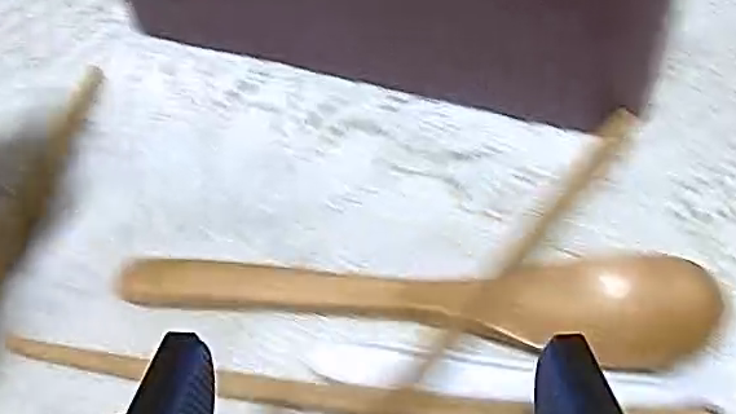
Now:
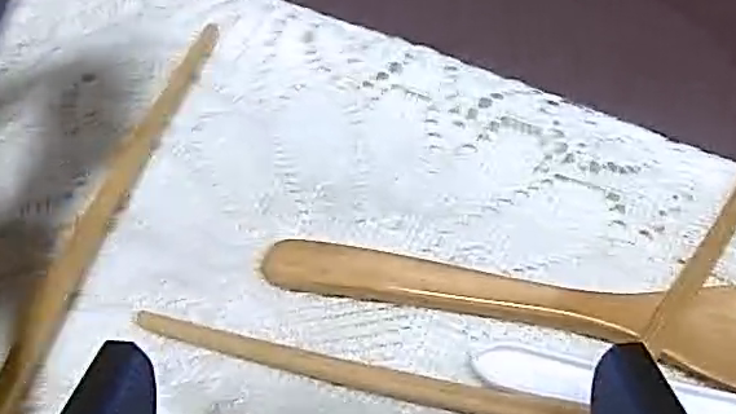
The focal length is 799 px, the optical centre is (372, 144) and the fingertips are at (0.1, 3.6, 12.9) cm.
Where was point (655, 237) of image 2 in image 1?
[499, 218]
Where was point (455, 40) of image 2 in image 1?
[309, 53]
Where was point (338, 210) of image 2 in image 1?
[191, 228]
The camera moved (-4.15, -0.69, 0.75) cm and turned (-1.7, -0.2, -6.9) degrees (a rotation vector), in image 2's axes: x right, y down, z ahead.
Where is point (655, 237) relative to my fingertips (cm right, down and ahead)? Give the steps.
Match in image 1: (499, 218)
Lens distortion: too large to triangulate
Depth: about 19.6 cm
Right of the camera: about 7.3 cm
Down from the camera: about 2.4 cm
From the fingertips = (right, down, depth) - fingertips = (7.3, 2.4, 19.6) - (0.1, 3.6, 12.9) = (7.2, -1.2, 6.7) cm
Between the fingers? no
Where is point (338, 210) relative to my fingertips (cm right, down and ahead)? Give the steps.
Match in image 1: (191, 228)
Lens distortion: small
With the camera's turn undone = (191, 228) rotated by (1.7, 0.2, 6.9) degrees = (187, 182)
Disparity in x = 187 - 338 = -151 px
Pixels from centre = 187 - 372 = -185 px
Depth = (focal length * move right - pixels from centre * move ahead) / disparity = (799 * (-4.15) - (-185) * 0.75) / (-151) = (-3315.85 - (-138.75)) / (-151) = -3177.1 / (-151) = 21.0 cm
Right of the camera = (x - centre x) * depth / focal length = (338 - 372) * 21.0 / 799 = -0.9 cm
Down from the camera = (y - centre y) * depth / focal length = (210 - 144) * 21.0 / 799 = 1.7 cm
From the fingertips = (right, down, depth) - fingertips = (-0.9, 1.7, 21.0) - (0.1, 3.6, 12.9) = (-1.0, -1.9, 8.1) cm
Between the fingers? no
